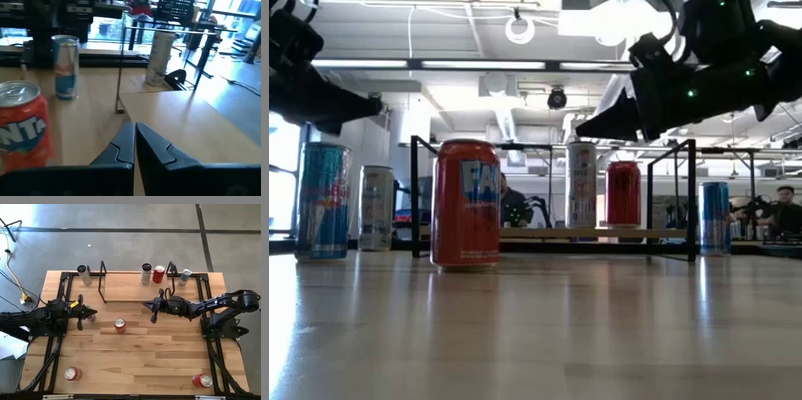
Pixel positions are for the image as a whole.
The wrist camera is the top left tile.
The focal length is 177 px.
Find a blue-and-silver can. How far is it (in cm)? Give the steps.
Location: (65, 67)
Edge pixels: (66, 35), (66, 99)
Size in pixels = 99 - 35 = 64 px
Actual size ~ 13.9 cm
Depth = focal length * actual size / size in pixels = 177 * 13.9 / 64 = 38.4 cm
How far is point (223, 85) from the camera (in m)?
2.758
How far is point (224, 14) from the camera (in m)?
3.916
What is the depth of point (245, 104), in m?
2.323
